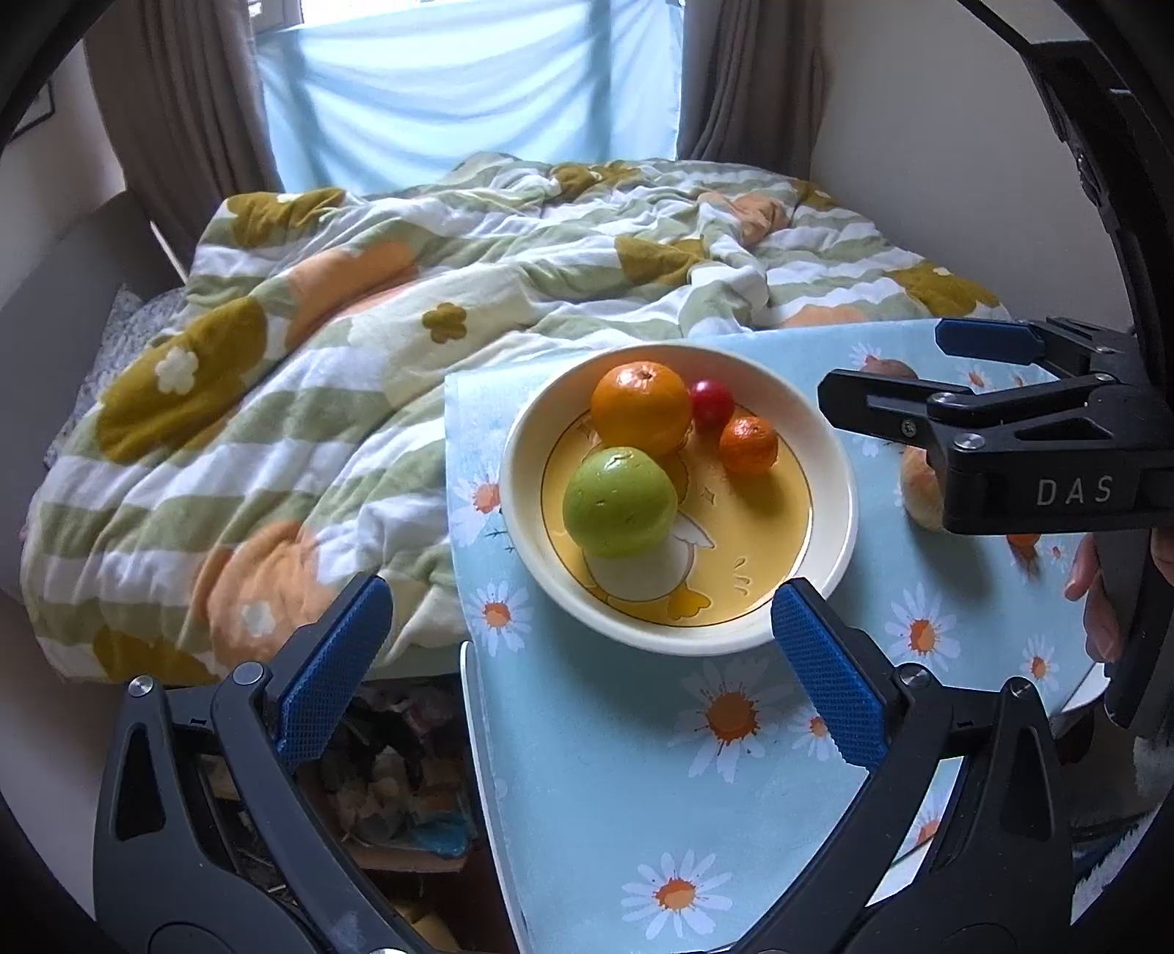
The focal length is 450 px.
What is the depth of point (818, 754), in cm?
16.9
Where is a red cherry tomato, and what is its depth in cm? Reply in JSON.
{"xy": [711, 395], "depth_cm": 27.3}
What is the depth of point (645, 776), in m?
0.172
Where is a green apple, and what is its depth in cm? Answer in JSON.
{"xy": [617, 501], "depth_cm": 20.3}
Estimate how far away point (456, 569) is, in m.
0.232
